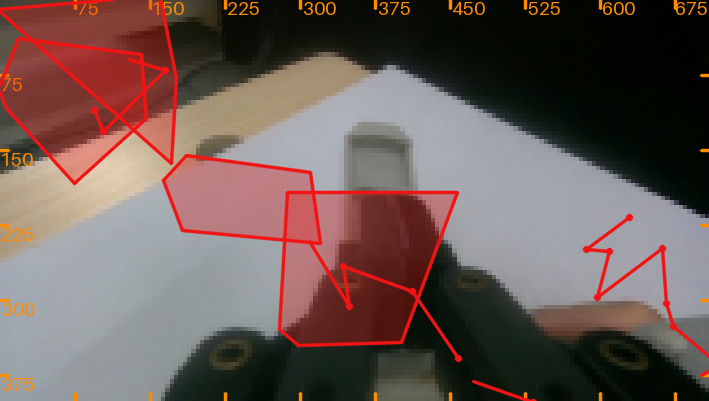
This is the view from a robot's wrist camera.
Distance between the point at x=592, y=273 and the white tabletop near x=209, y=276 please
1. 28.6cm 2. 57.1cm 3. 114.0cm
1
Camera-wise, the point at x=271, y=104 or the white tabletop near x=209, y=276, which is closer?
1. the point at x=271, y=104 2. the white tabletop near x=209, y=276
2
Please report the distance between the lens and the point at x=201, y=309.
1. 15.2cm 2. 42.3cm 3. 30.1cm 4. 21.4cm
4
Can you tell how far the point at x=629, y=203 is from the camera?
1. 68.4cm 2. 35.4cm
2
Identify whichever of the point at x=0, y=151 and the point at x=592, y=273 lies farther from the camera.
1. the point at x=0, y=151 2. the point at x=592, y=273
1
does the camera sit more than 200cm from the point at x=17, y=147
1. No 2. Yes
1
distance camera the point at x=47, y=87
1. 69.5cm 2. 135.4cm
2
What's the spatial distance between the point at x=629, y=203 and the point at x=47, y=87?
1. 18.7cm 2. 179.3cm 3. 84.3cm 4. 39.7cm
2
